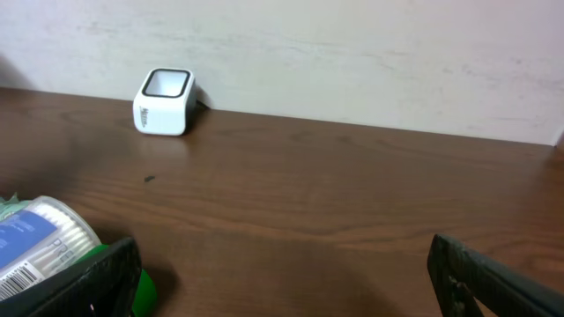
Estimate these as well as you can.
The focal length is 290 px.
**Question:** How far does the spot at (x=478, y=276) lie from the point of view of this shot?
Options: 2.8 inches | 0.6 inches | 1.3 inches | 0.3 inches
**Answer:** 2.8 inches

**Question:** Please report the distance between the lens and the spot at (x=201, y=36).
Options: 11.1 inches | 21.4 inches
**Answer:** 21.4 inches

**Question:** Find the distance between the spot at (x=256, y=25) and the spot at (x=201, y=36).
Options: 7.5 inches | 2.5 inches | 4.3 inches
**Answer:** 4.3 inches

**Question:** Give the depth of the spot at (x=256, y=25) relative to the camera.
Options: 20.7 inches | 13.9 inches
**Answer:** 20.7 inches

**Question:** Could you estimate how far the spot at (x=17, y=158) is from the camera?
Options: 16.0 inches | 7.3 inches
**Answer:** 16.0 inches

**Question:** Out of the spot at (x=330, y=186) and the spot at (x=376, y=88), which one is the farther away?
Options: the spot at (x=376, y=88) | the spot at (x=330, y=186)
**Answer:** the spot at (x=376, y=88)

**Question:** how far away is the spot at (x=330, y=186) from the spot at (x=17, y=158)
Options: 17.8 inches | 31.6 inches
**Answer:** 17.8 inches

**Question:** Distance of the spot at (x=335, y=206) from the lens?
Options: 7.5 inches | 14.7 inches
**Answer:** 14.7 inches

